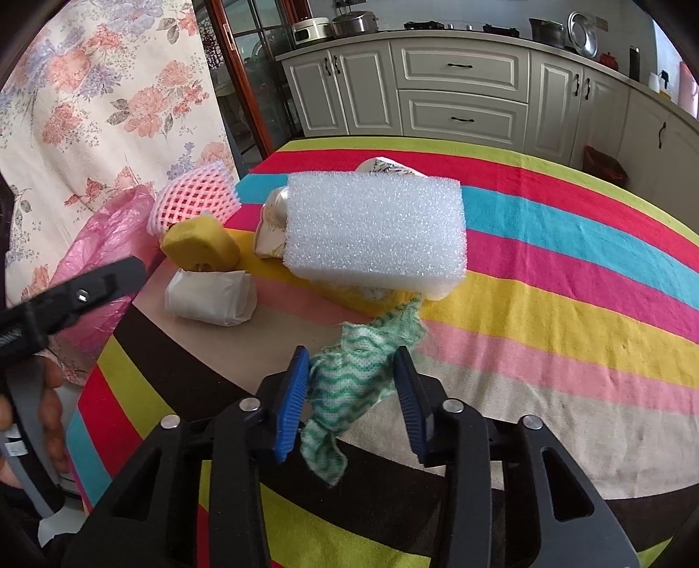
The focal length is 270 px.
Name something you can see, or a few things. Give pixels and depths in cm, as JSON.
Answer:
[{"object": "green-and-white cloth", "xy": [358, 375], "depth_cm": 10.9}, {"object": "foam block", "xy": [375, 231], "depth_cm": 11.5}]

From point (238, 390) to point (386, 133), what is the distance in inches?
68.02

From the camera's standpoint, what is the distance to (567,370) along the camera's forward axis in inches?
4.56

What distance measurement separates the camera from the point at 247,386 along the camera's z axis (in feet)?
0.508

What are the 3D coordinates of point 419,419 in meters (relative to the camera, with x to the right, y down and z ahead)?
(0.021, 0.040, 0.074)

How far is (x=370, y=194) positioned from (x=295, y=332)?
10.1 centimetres

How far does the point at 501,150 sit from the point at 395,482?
360 millimetres

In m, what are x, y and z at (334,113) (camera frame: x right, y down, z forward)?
(-0.106, -1.162, 1.514)

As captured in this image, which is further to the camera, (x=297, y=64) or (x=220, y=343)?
(x=297, y=64)

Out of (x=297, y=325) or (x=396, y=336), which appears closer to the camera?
(x=396, y=336)

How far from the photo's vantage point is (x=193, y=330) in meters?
0.192

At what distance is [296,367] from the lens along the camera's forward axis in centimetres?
9.9

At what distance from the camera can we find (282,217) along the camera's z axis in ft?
0.491

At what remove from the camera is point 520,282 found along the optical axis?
159 millimetres

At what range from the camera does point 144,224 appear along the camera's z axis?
24.3 cm

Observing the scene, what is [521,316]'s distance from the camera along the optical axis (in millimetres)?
145

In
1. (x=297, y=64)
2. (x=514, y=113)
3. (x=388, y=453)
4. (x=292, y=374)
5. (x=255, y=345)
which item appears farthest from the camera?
(x=297, y=64)

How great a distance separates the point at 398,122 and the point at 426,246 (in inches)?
64.56
